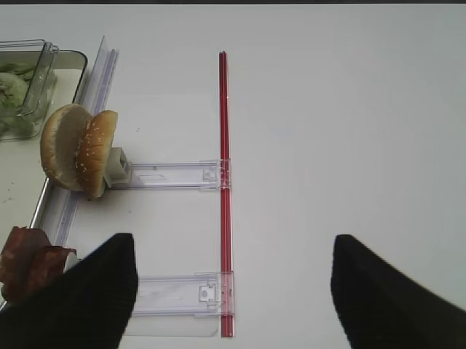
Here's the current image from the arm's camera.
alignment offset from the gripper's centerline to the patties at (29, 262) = left by 16 cm, down by 11 cm
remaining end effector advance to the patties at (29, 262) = 14 cm
